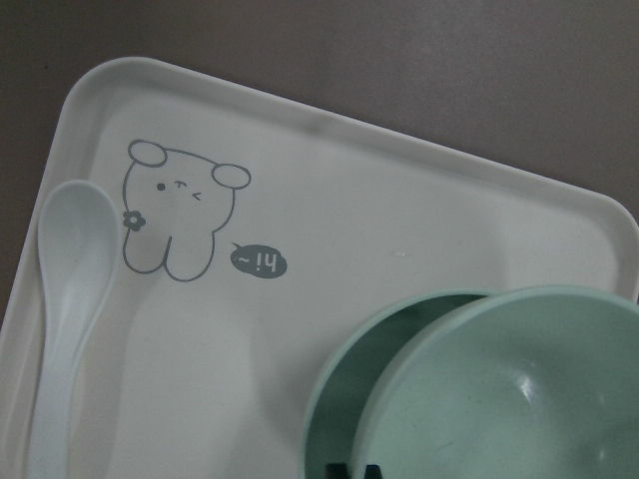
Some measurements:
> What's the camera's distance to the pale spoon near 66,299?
~8.2 in
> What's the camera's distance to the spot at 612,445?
~7.7 in
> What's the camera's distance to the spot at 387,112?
~9.6 in
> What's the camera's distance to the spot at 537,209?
~10.0 in
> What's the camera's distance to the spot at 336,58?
~9.5 in
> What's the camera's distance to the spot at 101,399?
~8.7 in
